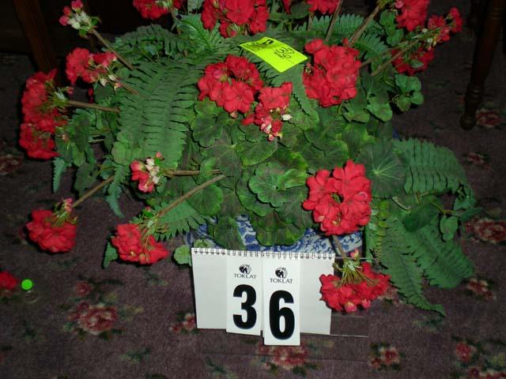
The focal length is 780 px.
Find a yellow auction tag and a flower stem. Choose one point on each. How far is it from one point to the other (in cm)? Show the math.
Yellow auction tag: pixel (275, 53), depth: about 114.7 cm
Flower stem: pixel (189, 195), depth: about 117.8 cm
Gap across the image: about 24.7 cm
Depth gap = 117.8 - 114.7 = 3.1 cm
Straight-line distance = sqrt(gap across the image^2 + depth gap^2) = sqrt(24.7^2 + 3.1^2) = 24.9 cm
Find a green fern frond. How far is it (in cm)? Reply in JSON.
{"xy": [160, 109], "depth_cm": 114.7}
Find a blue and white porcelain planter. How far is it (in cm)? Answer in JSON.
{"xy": [300, 245], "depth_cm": 128.6}
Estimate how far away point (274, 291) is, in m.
1.210
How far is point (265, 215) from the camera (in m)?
1.176
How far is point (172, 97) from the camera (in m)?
1.152
